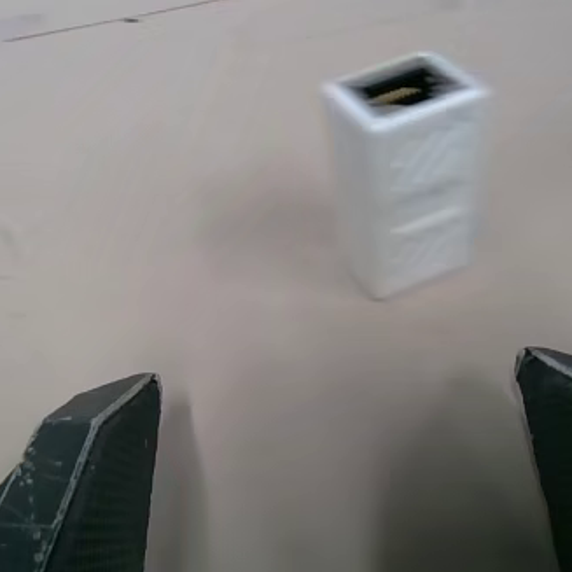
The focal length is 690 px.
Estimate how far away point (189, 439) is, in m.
0.109
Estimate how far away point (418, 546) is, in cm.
9.4
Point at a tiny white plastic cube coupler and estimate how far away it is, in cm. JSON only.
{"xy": [404, 118], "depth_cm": 10.2}
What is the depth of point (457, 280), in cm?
12.5
